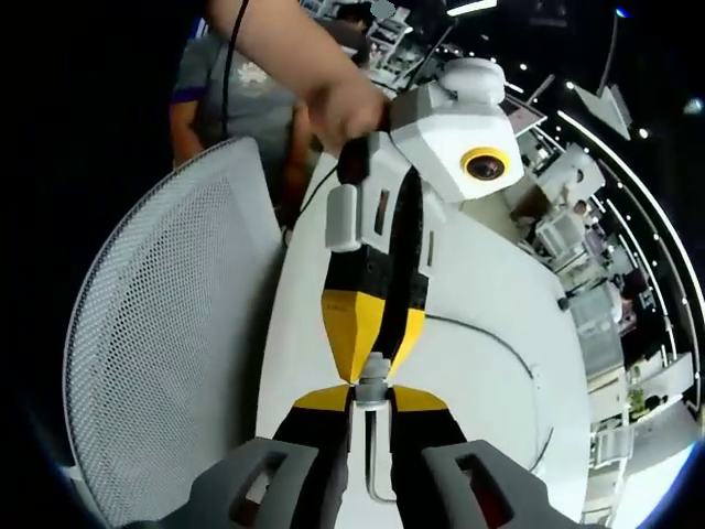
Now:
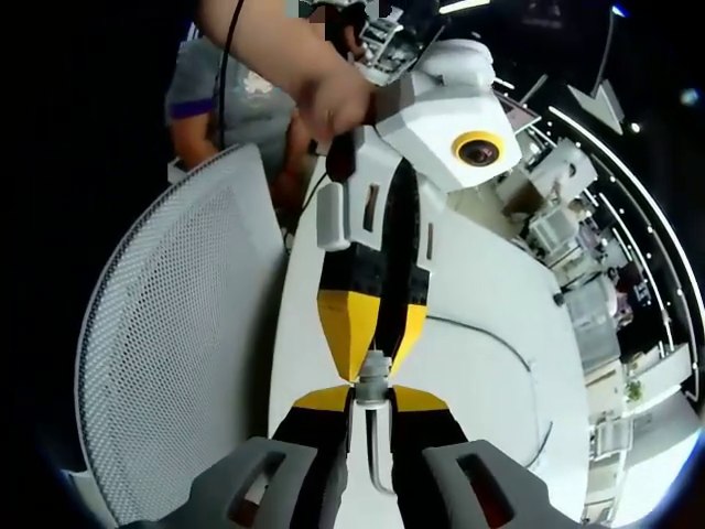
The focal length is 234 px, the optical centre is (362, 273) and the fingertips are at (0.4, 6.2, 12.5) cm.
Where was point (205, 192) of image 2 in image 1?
[201, 183]
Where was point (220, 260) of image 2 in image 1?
[215, 251]
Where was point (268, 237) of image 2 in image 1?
[265, 231]
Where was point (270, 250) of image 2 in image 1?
[267, 245]
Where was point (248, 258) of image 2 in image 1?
[244, 251]
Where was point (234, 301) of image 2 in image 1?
[227, 293]
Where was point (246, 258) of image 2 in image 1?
[241, 251]
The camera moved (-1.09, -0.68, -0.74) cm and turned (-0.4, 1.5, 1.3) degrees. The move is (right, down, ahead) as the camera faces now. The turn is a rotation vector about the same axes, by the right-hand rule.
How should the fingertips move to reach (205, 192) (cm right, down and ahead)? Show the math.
Same point in image 1: (201, 183)
Lens distortion: too large to triangulate
Estimated depth ≈ 16.3 cm
Right of the camera ≈ -13.8 cm
Down from the camera ≈ -7.1 cm
From the fingertips = (right, down, depth) - fingertips = (-13.8, -7.1, 16.3) - (0.4, 6.2, 12.5) = (-14.2, -13.3, 3.8) cm
Is that point where the fingertips would close? no
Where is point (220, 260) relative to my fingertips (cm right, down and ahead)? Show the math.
Same point in image 1: (215, 251)
Lens distortion: too large to triangulate
Estimated depth ≈ 20.5 cm
Right of the camera ≈ -14.3 cm
Down from the camera ≈ -1.3 cm
From the fingertips = (right, down, depth) - fingertips = (-14.3, -1.3, 20.5) - (0.4, 6.2, 12.5) = (-14.7, -7.5, 8.0) cm
Is that point where the fingertips would close? no
